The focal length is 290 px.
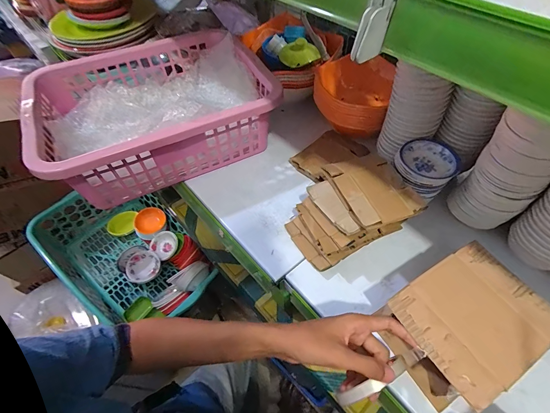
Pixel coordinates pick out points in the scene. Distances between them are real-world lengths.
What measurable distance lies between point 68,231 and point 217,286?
1.542 feet

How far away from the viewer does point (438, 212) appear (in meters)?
0.517

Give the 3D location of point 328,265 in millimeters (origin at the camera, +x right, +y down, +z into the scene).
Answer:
(83, 90, 446)

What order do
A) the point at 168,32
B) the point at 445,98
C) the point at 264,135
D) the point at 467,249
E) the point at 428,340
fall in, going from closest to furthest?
the point at 428,340, the point at 467,249, the point at 445,98, the point at 264,135, the point at 168,32

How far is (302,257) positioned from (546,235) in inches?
13.53

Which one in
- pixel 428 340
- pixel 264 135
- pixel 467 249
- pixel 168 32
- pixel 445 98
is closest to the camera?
pixel 428 340

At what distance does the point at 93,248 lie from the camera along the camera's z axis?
0.875 metres

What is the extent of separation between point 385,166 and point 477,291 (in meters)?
0.206

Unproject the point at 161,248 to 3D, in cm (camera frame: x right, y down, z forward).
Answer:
(-34.1, 12.8, 87.2)

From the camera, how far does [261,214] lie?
0.522 metres

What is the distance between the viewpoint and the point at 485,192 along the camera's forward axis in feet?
1.437

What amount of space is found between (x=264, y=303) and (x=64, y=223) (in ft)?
2.111

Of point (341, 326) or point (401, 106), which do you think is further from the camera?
point (401, 106)

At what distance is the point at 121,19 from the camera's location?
751mm

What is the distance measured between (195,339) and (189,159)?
0.996 ft

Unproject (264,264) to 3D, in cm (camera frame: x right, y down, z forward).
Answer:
(-1.6, 9.2, 46.3)

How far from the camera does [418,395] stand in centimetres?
35.7

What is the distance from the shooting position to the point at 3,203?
764mm

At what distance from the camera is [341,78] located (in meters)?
0.619

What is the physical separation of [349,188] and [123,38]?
0.652 m

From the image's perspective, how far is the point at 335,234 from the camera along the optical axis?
1.365 ft

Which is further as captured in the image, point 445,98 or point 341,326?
point 445,98

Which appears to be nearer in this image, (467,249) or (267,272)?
(467,249)
